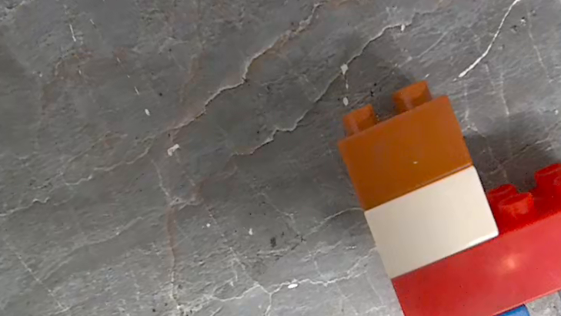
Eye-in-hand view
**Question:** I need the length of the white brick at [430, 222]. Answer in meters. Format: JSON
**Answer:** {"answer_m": 0.031}

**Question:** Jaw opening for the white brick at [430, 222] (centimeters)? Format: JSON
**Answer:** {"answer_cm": 1.9}

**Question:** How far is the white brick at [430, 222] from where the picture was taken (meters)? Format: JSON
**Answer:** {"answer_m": 0.138}

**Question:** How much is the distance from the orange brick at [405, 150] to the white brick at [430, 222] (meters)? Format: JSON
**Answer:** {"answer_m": 0.019}

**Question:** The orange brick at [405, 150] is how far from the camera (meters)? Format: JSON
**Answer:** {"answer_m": 0.136}

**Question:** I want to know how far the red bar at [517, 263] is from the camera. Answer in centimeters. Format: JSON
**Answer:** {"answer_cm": 13.7}

